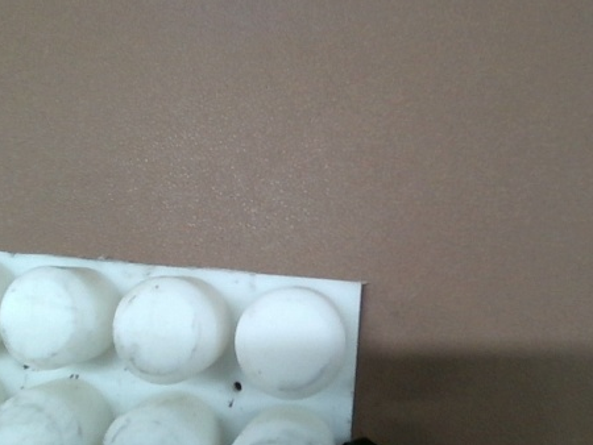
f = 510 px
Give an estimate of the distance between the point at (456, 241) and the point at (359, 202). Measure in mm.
30
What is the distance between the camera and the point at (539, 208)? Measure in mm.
146
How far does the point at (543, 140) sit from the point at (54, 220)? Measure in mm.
153
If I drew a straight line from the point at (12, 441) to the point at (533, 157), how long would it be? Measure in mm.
159
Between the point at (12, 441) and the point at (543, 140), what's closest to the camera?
point at (12, 441)
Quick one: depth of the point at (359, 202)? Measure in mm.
153
